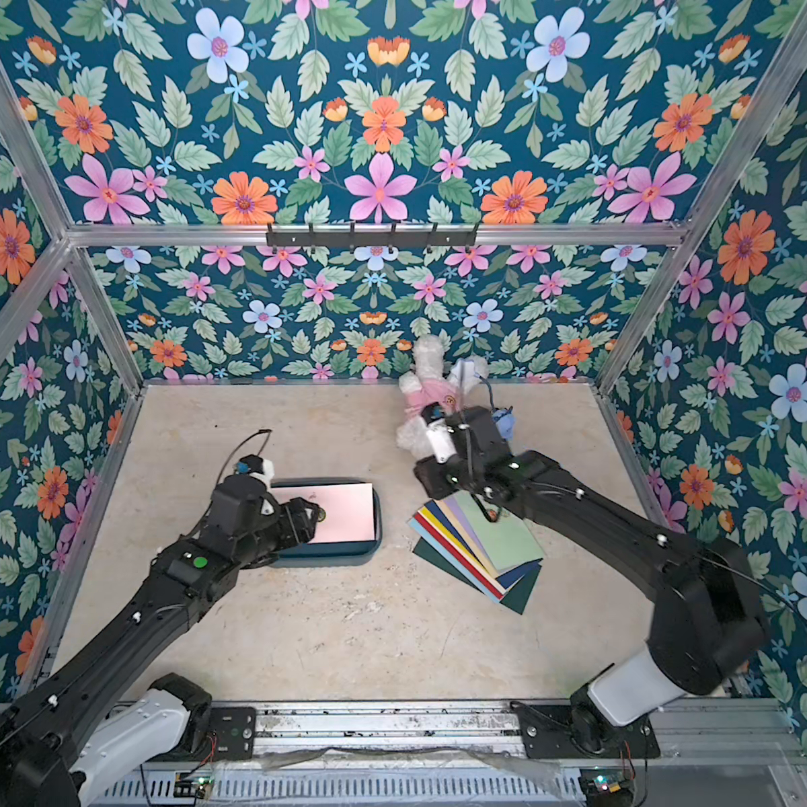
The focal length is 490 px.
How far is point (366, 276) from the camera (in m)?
1.04
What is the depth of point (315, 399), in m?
1.19
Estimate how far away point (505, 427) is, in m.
1.04
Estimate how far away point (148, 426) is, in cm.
115.9
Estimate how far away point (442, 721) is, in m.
0.77
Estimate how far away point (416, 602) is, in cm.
88.4
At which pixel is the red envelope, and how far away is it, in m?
(421, 520), 0.979 m
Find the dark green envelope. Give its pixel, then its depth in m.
(517, 601), 0.887 m
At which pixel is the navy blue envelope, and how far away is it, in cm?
(506, 580), 89.5 cm
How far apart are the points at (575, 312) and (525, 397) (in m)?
0.23
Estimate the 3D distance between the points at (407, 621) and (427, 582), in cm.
8.3
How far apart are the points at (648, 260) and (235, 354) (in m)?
0.92
